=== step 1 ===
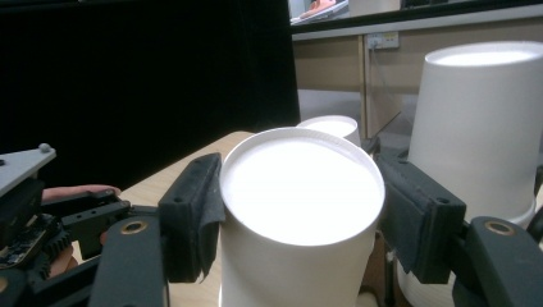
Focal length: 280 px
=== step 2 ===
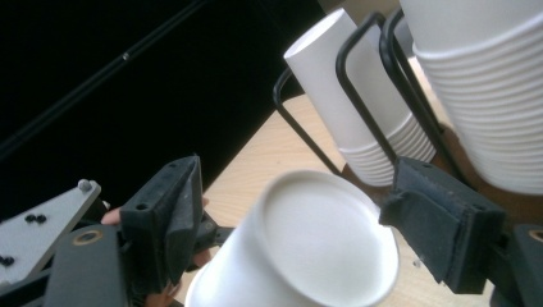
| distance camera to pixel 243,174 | 48.0 centimeters |
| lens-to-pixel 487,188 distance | 17.4 centimeters |
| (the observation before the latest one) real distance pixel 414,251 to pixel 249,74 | 135.8 centimeters |
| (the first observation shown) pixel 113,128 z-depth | 112.4 centimeters |
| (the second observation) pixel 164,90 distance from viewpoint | 124.0 centimeters |
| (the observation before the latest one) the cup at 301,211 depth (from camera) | 8.1 centimeters |
